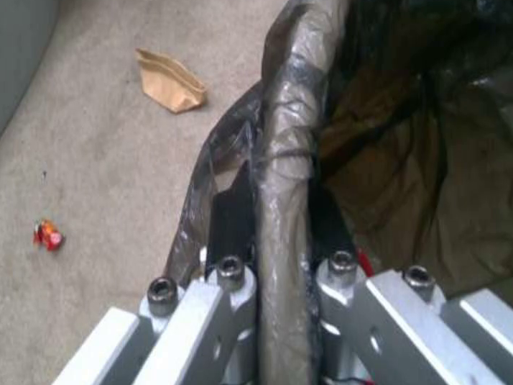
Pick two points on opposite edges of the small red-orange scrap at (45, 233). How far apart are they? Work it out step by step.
Real span: about 5.8 cm
Edge pixels: (34, 228), (62, 242)
Span in pixels = sqrt((62 - 34)^2 + (242 - 228)^2) = 31 px
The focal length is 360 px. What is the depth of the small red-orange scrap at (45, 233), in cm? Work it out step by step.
Depth = focal length * real span / span in pixels = 360 * 5.8 / 31 = 67.4 cm
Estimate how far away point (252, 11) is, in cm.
99.3
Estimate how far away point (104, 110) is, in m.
0.81
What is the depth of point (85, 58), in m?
0.91
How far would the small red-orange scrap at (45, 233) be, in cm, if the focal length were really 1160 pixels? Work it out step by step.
Depth = focal length * real span / span in pixels = 1160 * 5.8 / 31 = 217.0 cm
